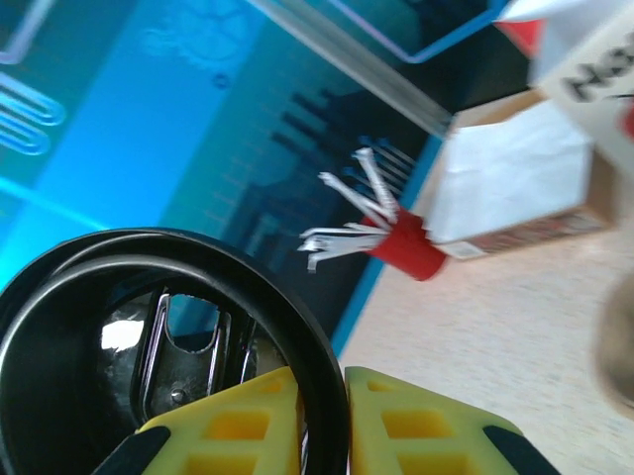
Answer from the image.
Judging by eye, the surface at (x=158, y=369) is 4.0 inches from the camera.
From where the picture was taken, the surface at (x=515, y=101) is about 22.3 inches away.
Measured point to point, the surface at (x=207, y=324) and the surface at (x=570, y=376) are 15.7 inches apart.
Seen from the camera, the surface at (x=570, y=376) lies at a depth of 14.6 inches.
